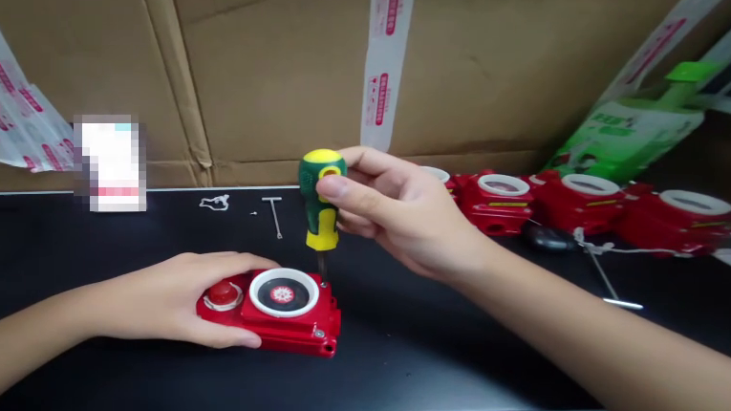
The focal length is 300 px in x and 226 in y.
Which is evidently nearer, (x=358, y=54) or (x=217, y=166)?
(x=358, y=54)

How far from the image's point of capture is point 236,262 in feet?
0.717

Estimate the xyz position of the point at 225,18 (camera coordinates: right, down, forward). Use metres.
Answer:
(-0.149, -0.266, 0.307)

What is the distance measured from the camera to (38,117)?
0.294 m

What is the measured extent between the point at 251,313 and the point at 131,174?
1.090 feet

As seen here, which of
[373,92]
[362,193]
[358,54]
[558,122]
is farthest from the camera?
[558,122]

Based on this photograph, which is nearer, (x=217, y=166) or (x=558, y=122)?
(x=217, y=166)

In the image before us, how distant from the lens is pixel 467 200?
17.53 inches

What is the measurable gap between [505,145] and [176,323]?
55.7 centimetres

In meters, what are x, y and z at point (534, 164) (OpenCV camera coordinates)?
(0.263, -0.087, 0.616)

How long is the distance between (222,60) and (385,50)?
0.630ft

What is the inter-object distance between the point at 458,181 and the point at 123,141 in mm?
475

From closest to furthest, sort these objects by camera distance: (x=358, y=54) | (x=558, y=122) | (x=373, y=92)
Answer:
(x=358, y=54), (x=373, y=92), (x=558, y=122)

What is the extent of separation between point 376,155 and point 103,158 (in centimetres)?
38.5

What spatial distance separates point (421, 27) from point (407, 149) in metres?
0.190

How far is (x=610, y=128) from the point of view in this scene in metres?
0.496

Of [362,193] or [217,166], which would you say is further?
[217,166]

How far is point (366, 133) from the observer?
1.515ft

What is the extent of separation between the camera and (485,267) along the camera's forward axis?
21.0cm

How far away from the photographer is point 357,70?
0.395 m

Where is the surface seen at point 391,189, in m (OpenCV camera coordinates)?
(0.015, -0.014, 0.224)

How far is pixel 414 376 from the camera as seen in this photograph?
0.831 ft

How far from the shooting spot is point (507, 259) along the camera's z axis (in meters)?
0.222
